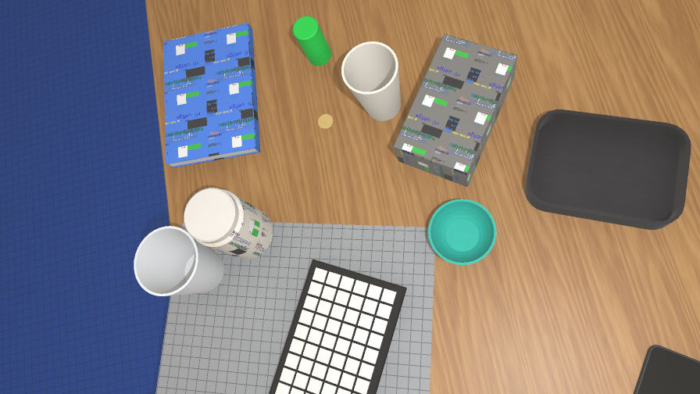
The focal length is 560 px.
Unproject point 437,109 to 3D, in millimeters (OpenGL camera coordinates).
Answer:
(110, 110, -708)

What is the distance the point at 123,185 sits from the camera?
1863mm

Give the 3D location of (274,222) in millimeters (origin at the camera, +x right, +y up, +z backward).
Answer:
(-106, -36, -784)

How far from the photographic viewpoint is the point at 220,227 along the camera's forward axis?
657 millimetres

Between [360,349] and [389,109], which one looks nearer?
[360,349]

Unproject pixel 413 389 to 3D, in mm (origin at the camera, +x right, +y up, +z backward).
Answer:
(79, -238, -691)

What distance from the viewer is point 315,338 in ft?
2.346

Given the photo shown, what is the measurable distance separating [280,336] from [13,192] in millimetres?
1631

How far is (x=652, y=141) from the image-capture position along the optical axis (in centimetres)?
70.1

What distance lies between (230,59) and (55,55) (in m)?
1.552

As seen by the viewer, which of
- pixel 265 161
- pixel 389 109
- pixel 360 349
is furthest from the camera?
pixel 265 161

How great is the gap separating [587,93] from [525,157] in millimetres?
118

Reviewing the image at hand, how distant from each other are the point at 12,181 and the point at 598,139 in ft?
6.404

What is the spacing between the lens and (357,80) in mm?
744

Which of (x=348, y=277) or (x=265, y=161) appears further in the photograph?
(x=265, y=161)

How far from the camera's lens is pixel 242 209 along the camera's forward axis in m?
0.678

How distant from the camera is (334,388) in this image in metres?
0.694

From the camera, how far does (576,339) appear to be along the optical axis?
2.186ft

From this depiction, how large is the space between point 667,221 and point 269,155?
1.707ft

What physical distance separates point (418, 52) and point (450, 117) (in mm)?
150

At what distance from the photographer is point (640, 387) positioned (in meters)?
0.633

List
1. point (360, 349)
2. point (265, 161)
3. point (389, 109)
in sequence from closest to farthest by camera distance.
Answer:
point (360, 349), point (389, 109), point (265, 161)

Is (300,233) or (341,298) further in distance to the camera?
(300,233)
